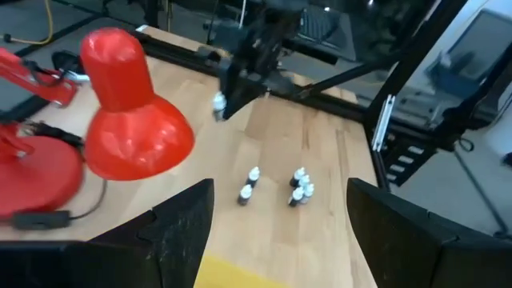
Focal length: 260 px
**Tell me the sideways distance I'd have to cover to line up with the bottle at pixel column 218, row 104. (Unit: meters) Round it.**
left by 0.08 m

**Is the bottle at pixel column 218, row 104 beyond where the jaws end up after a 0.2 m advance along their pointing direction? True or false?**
true

